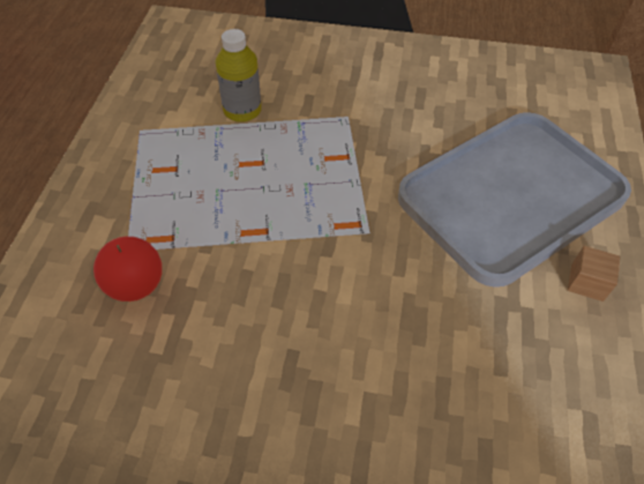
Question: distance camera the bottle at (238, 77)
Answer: 0.779 m

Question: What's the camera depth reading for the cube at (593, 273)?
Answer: 0.650 m

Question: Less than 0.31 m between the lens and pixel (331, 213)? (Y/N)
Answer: N

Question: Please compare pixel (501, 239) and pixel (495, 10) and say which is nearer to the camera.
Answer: Pixel (501, 239)

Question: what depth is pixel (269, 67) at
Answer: 0.913 m

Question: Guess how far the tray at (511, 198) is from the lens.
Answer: 0.760 m

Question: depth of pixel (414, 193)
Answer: 0.763 m

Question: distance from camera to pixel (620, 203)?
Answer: 0.738 m

